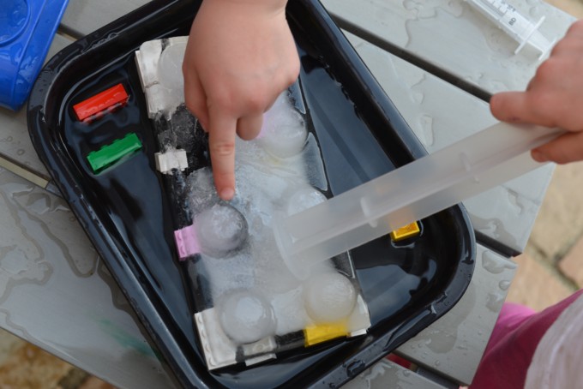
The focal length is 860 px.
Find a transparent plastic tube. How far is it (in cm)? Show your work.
Position in the image: (410, 194)
Edges: (281, 251), (559, 130)
Span in pixels = √((559 − 281)² + (251 − 130)²) = 303 px
Physical span ≈ 15.6 cm
Depth = focal length × physical span / span in pixels = 860 × 15.6 / 303 = 44.3 cm
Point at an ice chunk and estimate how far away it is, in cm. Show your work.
Position in the image: (283, 129)
Edges: (282, 93), (284, 157)
Span in pixels = √((284 − 282)² + (157 − 93)²) = 64 px
Physical span ≈ 3.7 cm
Depth = focal length × physical span / span in pixels = 860 × 3.7 / 64 = 49.7 cm
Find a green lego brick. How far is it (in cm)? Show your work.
Position in the image: (113, 152)
Edges: (90, 164), (138, 139)
Span in pixels = √((138 − 90)² + (164 − 139)²) = 54 px
Physical span ≈ 3.2 cm
Depth = focal length × physical span / span in pixels = 860 × 3.2 / 54 = 51.0 cm
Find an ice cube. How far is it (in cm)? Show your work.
Position in the image: (246, 316)
Edges: (219, 301), (273, 332)
Span in pixels = √((273 − 219)² + (332 − 301)²) = 62 px
Physical span ≈ 3.5 cm
Depth = focal length × physical span / span in pixels = 860 × 3.5 / 62 = 48.5 cm
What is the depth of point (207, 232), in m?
0.482
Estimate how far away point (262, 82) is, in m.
0.447
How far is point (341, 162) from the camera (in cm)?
51.5
